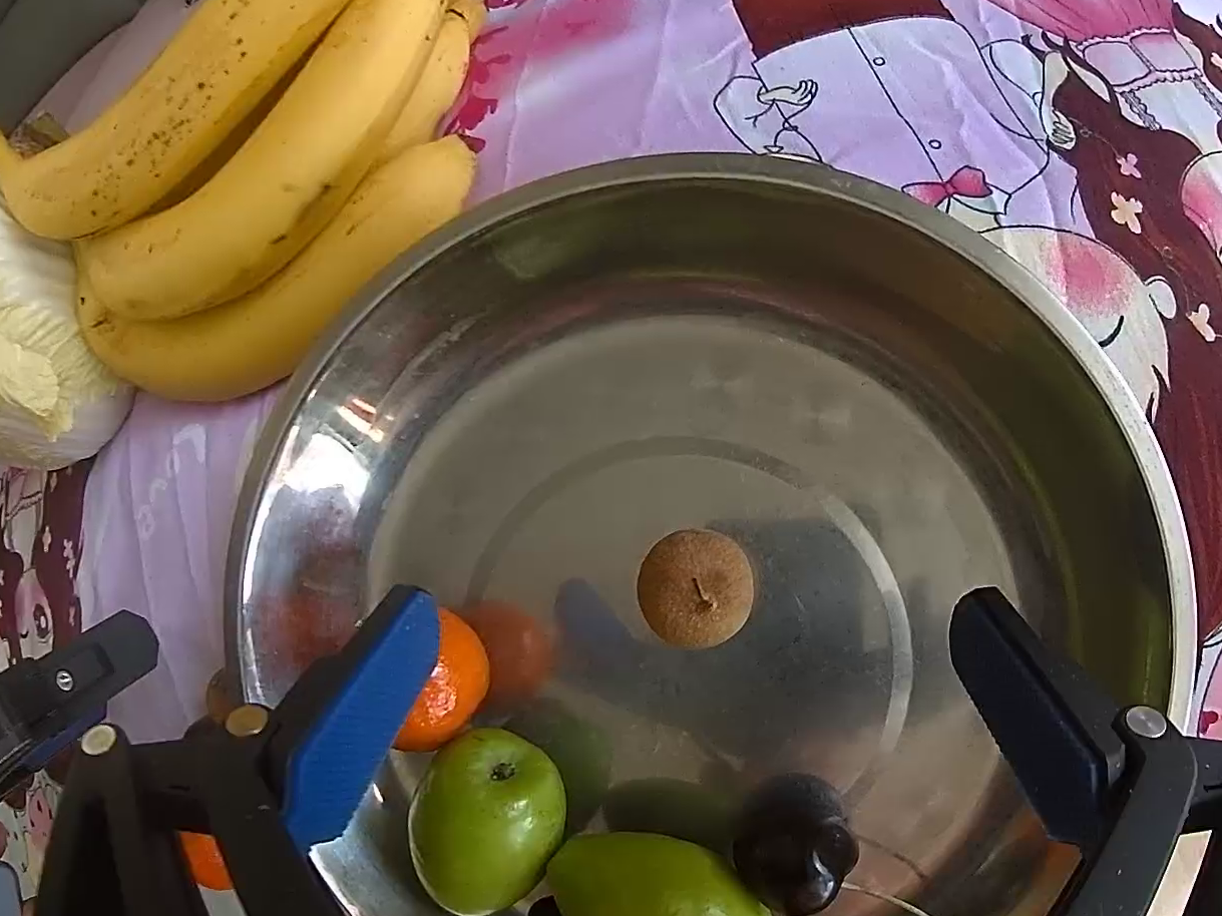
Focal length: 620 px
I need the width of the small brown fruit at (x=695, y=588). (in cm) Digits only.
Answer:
2.5
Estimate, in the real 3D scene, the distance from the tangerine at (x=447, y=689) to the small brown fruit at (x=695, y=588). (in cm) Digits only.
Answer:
6.0
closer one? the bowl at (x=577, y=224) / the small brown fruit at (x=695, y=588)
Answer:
small brown fruit
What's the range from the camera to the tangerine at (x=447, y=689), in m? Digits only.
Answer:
0.118
